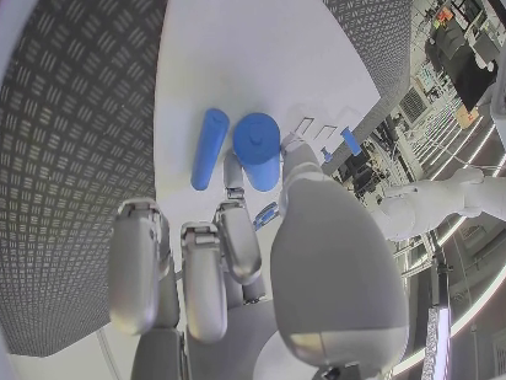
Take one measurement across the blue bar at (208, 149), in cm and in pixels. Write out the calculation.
True span: about 4.9 cm
Endpoints: (198, 190), (219, 110)
Span in the image = sqrt((219 - 198)^2 + (190 - 110)^2) = 83 px
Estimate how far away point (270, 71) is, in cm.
9.2
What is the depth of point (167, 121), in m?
0.074
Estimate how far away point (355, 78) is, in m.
0.161
